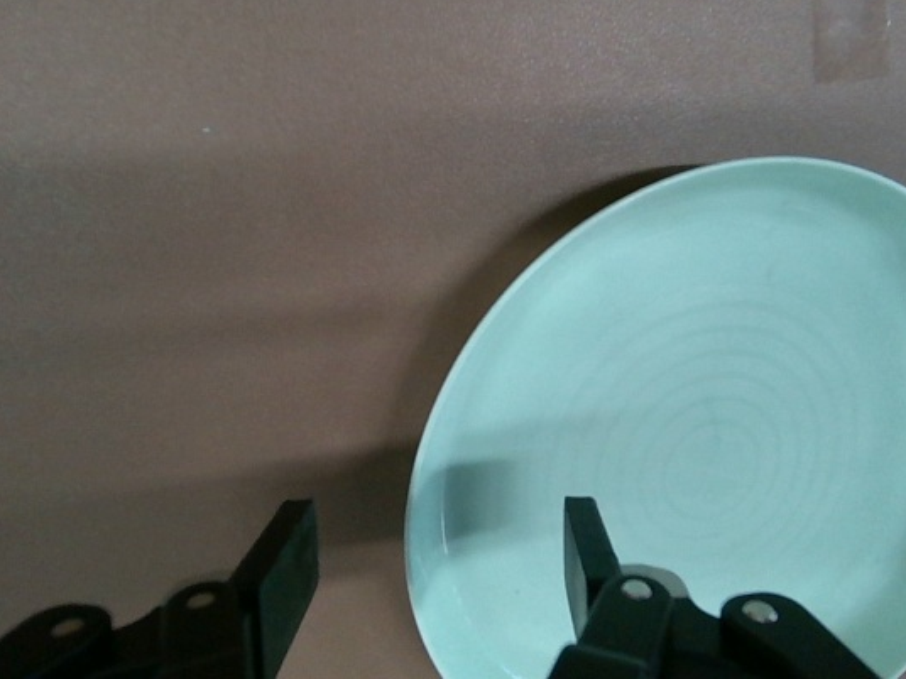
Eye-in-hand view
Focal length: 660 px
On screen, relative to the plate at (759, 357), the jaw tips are lower.
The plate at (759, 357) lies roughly 103 mm from the fingertips.
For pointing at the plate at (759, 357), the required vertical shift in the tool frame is up.
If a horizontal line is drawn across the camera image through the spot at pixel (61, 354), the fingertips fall below it.
